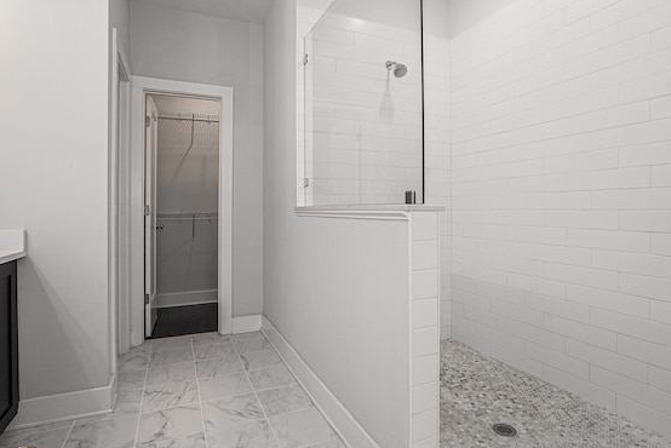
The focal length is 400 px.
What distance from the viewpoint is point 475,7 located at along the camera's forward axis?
2803 mm

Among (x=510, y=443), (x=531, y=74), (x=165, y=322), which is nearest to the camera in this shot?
(x=510, y=443)

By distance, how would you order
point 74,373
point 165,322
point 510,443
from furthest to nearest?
point 165,322 > point 74,373 > point 510,443

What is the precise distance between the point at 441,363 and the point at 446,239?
37.1 inches

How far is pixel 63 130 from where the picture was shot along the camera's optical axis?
1993 millimetres

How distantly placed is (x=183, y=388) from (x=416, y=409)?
1.58 m

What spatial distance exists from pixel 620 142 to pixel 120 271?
313 cm

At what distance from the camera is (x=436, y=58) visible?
3058mm

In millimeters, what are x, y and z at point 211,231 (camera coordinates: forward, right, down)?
(4737, -1440, 88)

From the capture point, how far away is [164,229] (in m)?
4.52

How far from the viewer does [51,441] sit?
1839mm

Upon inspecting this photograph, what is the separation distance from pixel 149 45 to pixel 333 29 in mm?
1873

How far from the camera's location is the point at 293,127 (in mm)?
2501

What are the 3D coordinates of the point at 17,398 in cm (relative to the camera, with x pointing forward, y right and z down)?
(192, -147, 81)

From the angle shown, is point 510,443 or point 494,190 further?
point 494,190

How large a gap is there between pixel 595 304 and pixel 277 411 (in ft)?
5.61

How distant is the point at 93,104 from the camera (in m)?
2.04

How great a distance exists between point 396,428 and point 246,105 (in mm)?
2796

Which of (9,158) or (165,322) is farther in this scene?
(165,322)

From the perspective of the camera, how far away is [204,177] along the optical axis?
185 inches

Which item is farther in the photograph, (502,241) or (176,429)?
(502,241)

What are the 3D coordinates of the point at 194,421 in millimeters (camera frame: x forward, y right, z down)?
(1989, -678, 953)

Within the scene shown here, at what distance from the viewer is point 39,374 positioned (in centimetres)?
200
